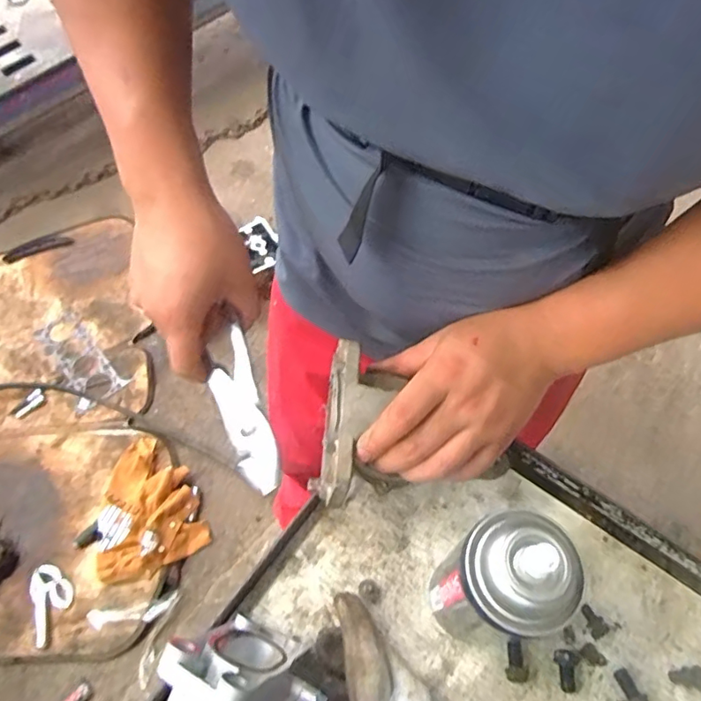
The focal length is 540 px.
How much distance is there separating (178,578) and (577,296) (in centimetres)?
113.9

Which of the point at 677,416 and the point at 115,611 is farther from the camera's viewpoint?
the point at 677,416

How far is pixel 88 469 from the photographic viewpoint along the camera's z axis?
1346mm

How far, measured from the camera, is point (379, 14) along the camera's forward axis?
22.6 cm

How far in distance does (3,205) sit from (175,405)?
954mm

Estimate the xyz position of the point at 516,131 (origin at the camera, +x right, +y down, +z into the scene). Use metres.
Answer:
(0.077, -0.102, 0.252)

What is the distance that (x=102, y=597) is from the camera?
1184 millimetres

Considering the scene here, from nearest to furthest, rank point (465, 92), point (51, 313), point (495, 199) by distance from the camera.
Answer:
1. point (465, 92)
2. point (495, 199)
3. point (51, 313)

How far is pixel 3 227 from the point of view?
5.647 ft

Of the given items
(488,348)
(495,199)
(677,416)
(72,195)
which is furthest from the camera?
(72,195)

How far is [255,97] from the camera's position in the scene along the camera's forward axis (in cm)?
191.0

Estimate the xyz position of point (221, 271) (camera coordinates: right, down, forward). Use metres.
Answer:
(-0.093, -0.057, 0.387)

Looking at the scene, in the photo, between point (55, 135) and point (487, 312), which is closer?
point (487, 312)

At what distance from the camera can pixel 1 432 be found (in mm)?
1388

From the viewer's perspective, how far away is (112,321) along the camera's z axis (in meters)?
1.57

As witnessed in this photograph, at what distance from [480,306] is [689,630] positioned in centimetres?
26.6

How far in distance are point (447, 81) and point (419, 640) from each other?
34.7 centimetres

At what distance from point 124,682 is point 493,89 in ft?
4.29

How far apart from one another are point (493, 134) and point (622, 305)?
0.17 m

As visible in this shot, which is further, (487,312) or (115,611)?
(115,611)

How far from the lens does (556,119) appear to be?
0.24m

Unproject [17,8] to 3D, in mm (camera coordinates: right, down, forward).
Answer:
(-1089, -1117, 1768)

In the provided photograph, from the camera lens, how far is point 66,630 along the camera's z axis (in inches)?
46.19
